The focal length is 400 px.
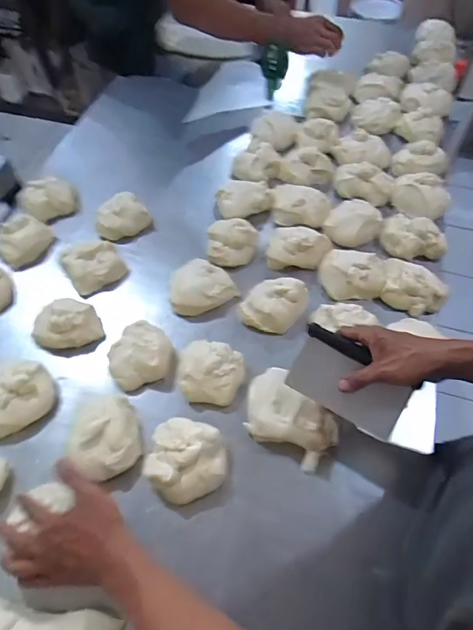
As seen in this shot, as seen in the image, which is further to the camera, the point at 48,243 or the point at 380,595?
the point at 48,243

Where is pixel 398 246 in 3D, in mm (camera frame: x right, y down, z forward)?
(308, -131, 771)

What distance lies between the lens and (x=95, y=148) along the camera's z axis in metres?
1.066

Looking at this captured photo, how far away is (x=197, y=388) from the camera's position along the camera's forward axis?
621mm

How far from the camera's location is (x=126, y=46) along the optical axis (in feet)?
4.077

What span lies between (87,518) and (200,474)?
0.150 metres

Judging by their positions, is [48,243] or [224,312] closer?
[224,312]

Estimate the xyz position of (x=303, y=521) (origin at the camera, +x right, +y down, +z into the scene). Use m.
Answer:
(0.092, 0.285, 0.548)

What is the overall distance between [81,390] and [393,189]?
72.8cm

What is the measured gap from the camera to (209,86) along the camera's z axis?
110.6 centimetres

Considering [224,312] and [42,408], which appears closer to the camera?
[42,408]

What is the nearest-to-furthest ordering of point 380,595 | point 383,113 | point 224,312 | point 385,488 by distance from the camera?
1. point 380,595
2. point 385,488
3. point 224,312
4. point 383,113

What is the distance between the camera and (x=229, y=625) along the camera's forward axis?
368 mm

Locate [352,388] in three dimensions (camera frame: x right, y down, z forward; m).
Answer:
(0.149, 0.095, 0.516)

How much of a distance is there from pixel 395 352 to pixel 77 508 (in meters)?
0.419

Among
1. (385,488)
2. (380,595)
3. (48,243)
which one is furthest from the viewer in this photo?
(48,243)

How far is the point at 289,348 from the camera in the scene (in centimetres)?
69.3

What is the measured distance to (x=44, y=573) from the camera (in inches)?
17.55

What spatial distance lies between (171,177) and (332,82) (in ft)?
1.651

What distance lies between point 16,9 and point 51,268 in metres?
2.233

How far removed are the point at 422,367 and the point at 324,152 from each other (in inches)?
24.79

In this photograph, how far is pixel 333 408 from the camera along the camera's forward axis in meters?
0.542

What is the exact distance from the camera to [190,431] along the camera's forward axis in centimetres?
55.7
